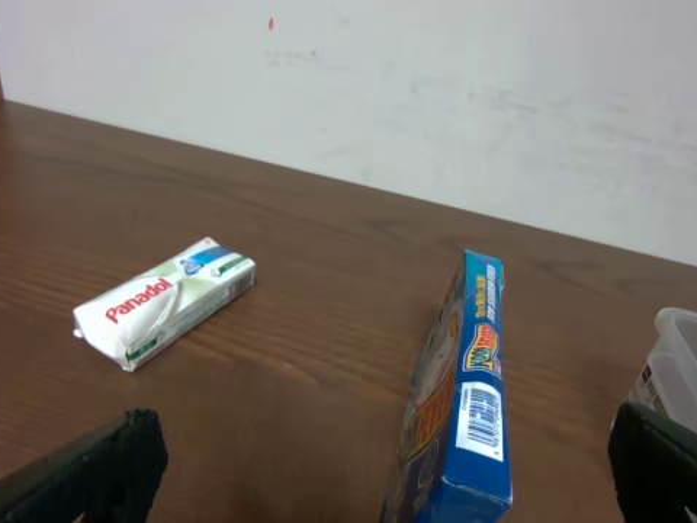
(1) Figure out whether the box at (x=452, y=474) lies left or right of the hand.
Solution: Right
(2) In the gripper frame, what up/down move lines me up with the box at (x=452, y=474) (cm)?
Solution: Down 6.1 cm
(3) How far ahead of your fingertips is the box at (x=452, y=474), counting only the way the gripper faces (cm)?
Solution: 4.0 cm
